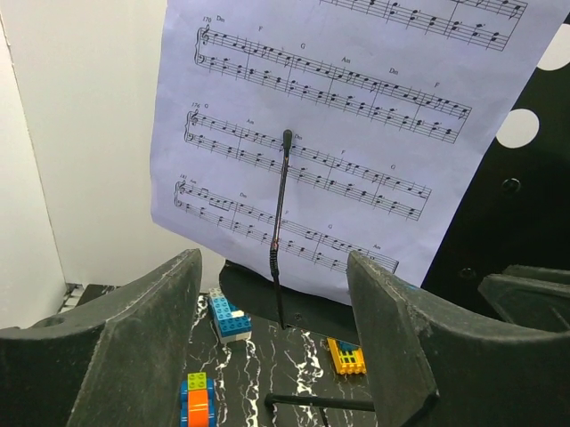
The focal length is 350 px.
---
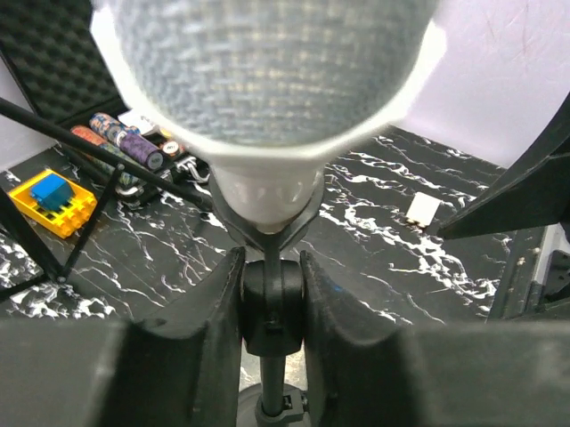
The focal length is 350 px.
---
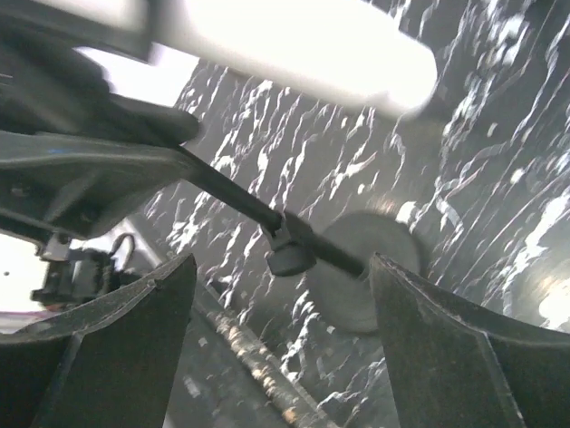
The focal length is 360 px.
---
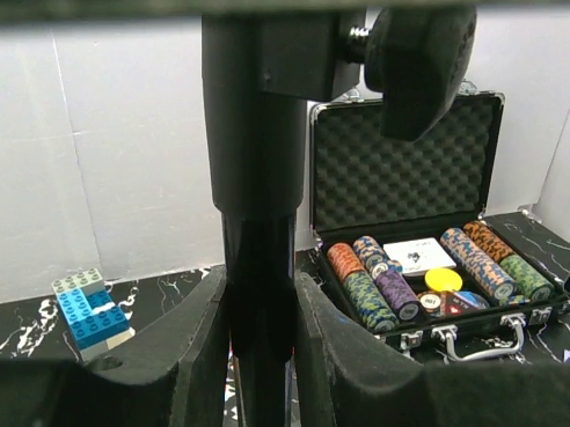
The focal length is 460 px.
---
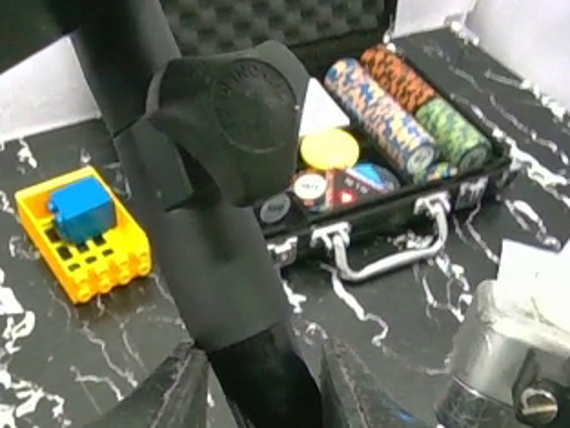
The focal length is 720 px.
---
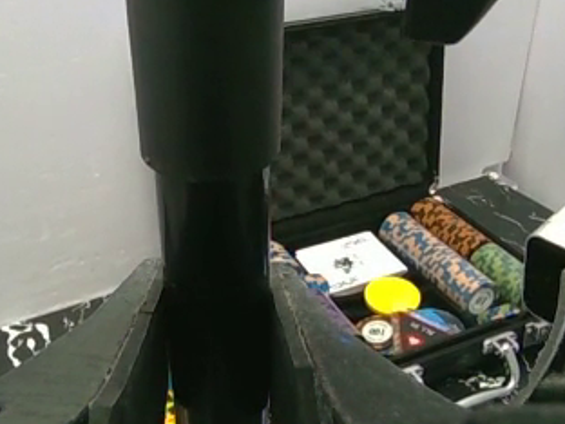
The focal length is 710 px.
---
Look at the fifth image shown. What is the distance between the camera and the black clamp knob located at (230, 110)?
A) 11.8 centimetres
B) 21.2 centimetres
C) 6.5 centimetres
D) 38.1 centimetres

A) 11.8 centimetres

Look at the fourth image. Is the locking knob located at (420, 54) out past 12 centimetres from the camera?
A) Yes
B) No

B) No

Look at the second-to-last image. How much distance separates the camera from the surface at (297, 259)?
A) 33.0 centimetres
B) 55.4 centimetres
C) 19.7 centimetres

B) 55.4 centimetres

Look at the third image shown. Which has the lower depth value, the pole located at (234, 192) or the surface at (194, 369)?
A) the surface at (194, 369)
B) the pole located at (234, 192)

B) the pole located at (234, 192)

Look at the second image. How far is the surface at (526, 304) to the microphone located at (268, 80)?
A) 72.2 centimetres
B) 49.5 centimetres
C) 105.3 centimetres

B) 49.5 centimetres

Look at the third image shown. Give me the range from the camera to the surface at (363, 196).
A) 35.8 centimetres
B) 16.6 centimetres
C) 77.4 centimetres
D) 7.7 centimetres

A) 35.8 centimetres

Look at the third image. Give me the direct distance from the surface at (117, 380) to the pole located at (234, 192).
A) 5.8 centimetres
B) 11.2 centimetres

B) 11.2 centimetres

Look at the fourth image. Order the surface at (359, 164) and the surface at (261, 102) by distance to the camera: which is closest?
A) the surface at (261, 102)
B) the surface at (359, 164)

A) the surface at (261, 102)

